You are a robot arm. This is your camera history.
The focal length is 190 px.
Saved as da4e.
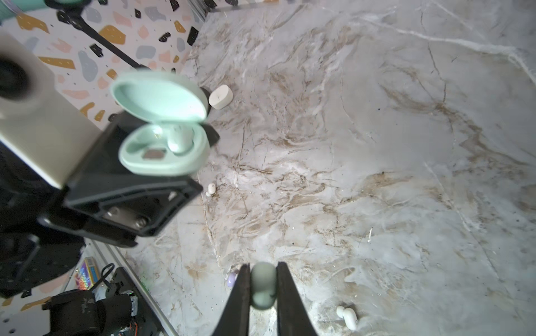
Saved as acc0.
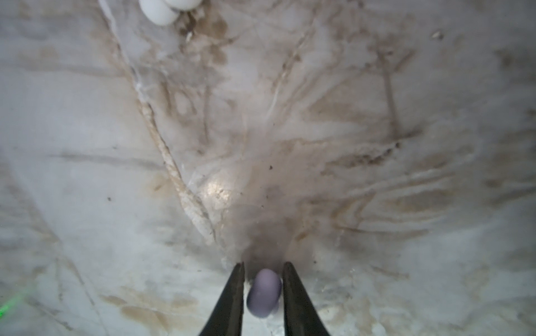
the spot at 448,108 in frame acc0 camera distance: 73 millimetres.
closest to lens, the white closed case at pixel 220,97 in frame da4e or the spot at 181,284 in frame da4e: The spot at 181,284 in frame da4e.
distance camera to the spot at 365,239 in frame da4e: 262 millimetres.
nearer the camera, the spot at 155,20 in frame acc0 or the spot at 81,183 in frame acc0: The spot at 155,20 in frame acc0.
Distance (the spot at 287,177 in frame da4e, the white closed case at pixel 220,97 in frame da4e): 244 millimetres.
